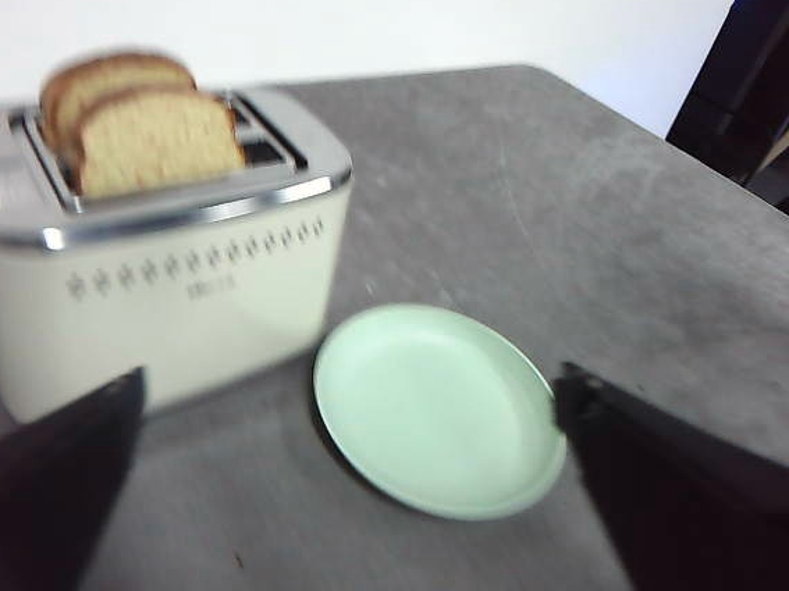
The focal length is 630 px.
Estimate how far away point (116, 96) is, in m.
0.38
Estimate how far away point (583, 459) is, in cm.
12.3
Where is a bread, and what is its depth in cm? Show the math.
Position in the image: (150, 138)
Edge pixels: (78, 150), (233, 122)
Span in the image = √((233 − 78)² + (150 − 122)²) = 158 px
Actual span ≈ 9.6 cm
Depth = focal length × actual span / span in the image = 630 × 9.6 / 158 = 38.3 cm
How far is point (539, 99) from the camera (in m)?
1.10
